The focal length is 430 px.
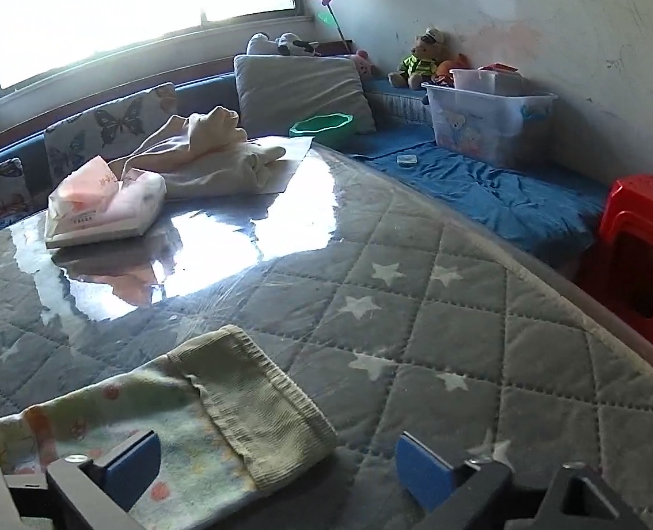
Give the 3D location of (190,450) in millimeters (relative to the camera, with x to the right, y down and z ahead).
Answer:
(-56, 77, 160)

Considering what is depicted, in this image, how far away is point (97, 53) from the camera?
2204 millimetres

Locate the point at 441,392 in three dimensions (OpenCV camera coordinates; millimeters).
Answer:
(54, 56, 184)

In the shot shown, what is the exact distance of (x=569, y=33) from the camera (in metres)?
1.13

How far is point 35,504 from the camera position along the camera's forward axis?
0.06 metres

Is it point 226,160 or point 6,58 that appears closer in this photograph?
point 226,160

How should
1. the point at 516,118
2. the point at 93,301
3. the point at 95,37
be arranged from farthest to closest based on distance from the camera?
the point at 95,37
the point at 516,118
the point at 93,301

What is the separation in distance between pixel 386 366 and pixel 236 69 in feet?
6.39

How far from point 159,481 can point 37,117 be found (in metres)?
2.32

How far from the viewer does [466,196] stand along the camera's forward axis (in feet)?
3.74

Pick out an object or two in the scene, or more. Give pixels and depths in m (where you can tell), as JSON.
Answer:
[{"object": "round table", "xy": [451, 338], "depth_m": 0.215}, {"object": "tissue pack", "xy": [105, 205], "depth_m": 0.359}, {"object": "red stool", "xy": [652, 257]}, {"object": "cream garment", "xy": [209, 159], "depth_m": 0.476}, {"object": "green ribbed cuff", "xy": [261, 407], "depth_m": 0.174}, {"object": "plastic bin", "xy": [491, 119], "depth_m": 1.294}]

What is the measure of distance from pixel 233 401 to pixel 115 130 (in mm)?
1793

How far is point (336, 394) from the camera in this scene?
0.19 metres

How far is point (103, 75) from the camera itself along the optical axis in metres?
2.15

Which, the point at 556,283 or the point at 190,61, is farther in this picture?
the point at 190,61

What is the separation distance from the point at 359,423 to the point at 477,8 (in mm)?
1805

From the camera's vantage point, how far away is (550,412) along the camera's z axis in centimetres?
16.6

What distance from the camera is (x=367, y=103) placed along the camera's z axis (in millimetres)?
1906
